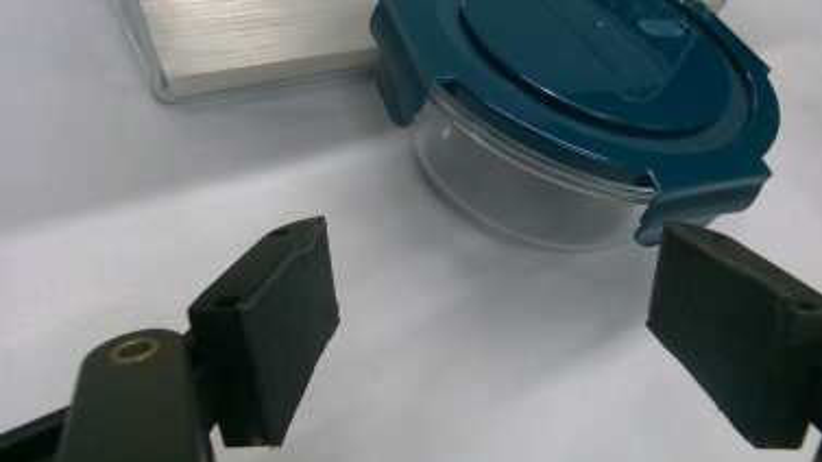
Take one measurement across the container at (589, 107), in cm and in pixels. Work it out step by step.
True size ~ 13.6 cm
Edges: (400, 125), (777, 125)
Apparent size = 777 - 400 = 377 px
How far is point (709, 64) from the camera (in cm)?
18.4
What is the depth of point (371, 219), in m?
0.187
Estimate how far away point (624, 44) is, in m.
0.175
